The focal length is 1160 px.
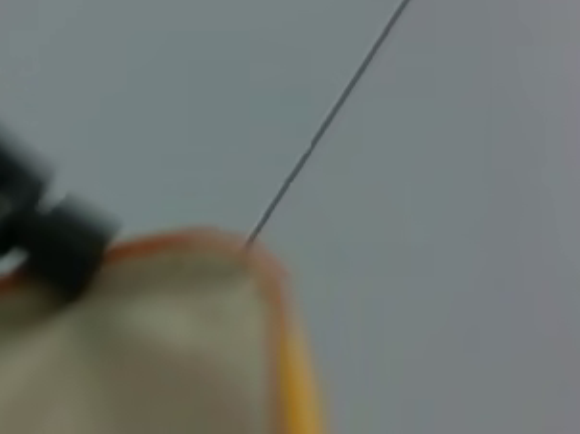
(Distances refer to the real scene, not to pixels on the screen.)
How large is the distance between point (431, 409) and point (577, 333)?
86 mm

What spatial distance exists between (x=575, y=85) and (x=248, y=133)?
0.644ft

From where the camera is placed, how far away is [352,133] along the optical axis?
711 millimetres

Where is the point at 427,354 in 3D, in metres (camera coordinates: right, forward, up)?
(0.075, 0.645, -0.076)

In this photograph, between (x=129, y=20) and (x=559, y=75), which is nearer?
(x=559, y=75)

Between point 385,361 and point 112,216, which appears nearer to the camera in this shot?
point 385,361

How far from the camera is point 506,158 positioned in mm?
672

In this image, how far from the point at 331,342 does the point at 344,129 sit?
0.135 m

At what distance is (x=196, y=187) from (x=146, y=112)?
0.235 feet

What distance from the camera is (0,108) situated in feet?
2.674

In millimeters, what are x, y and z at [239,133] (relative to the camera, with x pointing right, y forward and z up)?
(-32, 737, 53)

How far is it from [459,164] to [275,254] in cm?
12.0

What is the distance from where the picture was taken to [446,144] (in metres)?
0.687

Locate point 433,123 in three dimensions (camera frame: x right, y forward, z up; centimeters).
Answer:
(8.4, 69.6, 5.5)

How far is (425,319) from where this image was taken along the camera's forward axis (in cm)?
65.2

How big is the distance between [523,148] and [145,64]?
26.4 cm

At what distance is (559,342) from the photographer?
0.624 meters

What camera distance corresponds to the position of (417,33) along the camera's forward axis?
28.42 inches

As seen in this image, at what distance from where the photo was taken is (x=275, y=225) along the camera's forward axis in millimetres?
705

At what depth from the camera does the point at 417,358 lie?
646 mm
